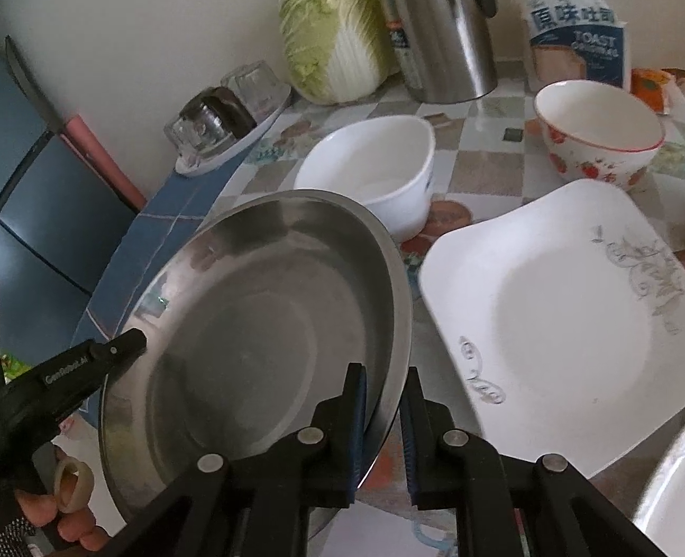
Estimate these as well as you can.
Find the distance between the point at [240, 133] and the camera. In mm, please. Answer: About 491 mm.
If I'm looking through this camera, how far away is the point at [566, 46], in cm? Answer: About 21.7 cm.
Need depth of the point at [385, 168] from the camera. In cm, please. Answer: About 29.3 cm.
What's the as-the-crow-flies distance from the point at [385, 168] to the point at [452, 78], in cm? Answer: About 16.4 cm.
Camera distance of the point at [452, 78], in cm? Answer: About 31.9 cm.
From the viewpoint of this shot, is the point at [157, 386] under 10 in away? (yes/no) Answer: Yes.
